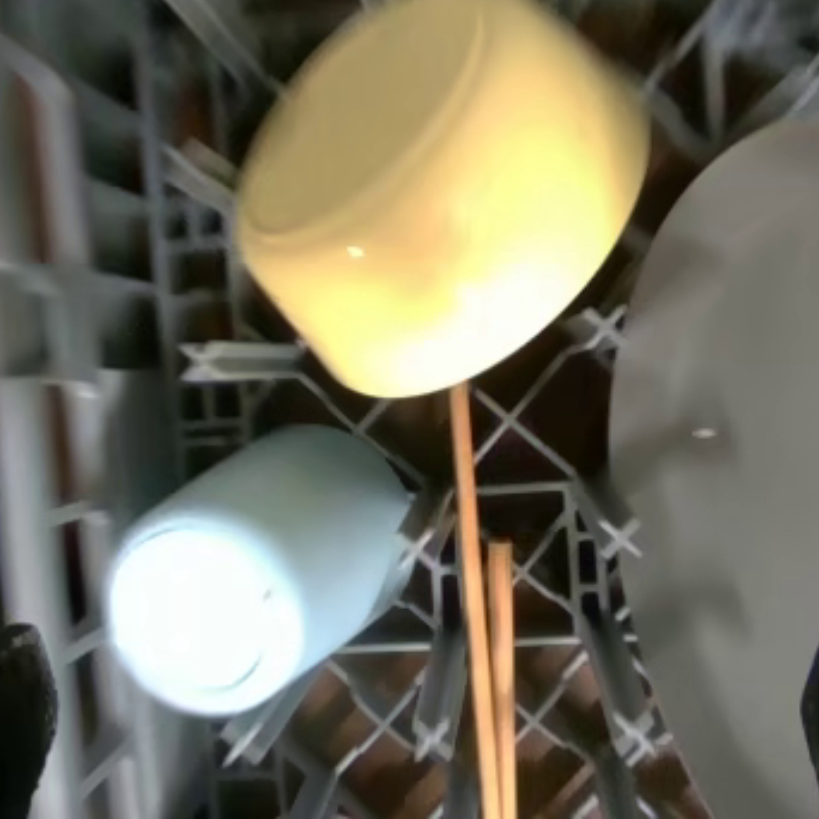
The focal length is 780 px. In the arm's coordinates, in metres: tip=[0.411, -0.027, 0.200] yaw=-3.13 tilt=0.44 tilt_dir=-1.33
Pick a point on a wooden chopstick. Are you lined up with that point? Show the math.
Wooden chopstick: at (468, 540)
Spot straight below the gripper: (473, 490)
Gap right in the picture ≈ -0.001 m
Gap up in the picture ≈ -0.017 m
Picture right, in the arm's axes = (cos(yaw), sin(yaw)) = (cos(-3.13), sin(-3.13)) = (-1.000, -0.012)
Picture up, in the arm's axes = (-sin(yaw), cos(yaw)) = (0.012, -1.000)
Move = gap right × picture right + gap up × picture up = -0.001 × (-1.000, -0.012) + (-0.017) × (0.012, -1.000) = (0.001, 0.017) m
Goal = tip + move = (0.411, -0.027) + (0.001, 0.017) = (0.412, -0.010) m
Distance to move = √(0.001² + 0.017²) = 0.017 m
Lined up (within 0.02 m)? 0.017 < 0.02, so yes
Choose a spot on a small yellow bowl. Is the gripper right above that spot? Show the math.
Small yellow bowl: at (449, 159)
Spot straight below the gripper: (473, 490)
Gap right in the picture ≈ -0.002 m
Gap up in the picture ≈ 0.087 m
Picture right, in the arm's axes = (cos(yaw), sin(yaw)) = (cos(-3.13), sin(-3.13)) = (-1.000, -0.012)
Picture up, in the arm's axes = (-sin(yaw), cos(yaw)) = (0.012, -1.000)
Move = gap right × picture right + gap up × picture up = -0.002 × (-1.000, -0.012) + 0.087 × (0.012, -1.000) = (0.003, -0.087) m
Goal = tip + move = (0.411, -0.027) + (0.003, -0.087) = (0.414, -0.114) m
Distance to move = √(0.003² + (-0.087)²) = 0.087 m
Lined up (within 0.02 m)? 0.087 ≥ 0.02, so no
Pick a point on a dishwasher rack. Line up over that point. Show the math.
Dishwasher rack: at (123, 53)
Spot straight below the gripper: (473, 490)
Gap right in the picture ≈ -0.130 m
Gap up in the picture ≈ 0.158 m
Picture right, in the arm's axes = (cos(yaw), sin(yaw)) = (cos(-3.13), sin(-3.13)) = (-1.000, -0.012)
Picture up, in the arm's axes = (-sin(yaw), cos(yaw)) = (0.012, -1.000)
Move = gap right × picture right + gap up × picture up = -0.130 × (-1.000, -0.012) + 0.158 × (0.012, -1.000) = (0.132, -0.156) m
Goal = tip + move = (0.411, -0.027) + (0.132, -0.156) = (0.543, -0.183) m
Distance to move = √(0.132² + (-0.156)²) = 0.204 m
Already lined up (within 0.02 m)? 0.204 ≥ 0.02, so no
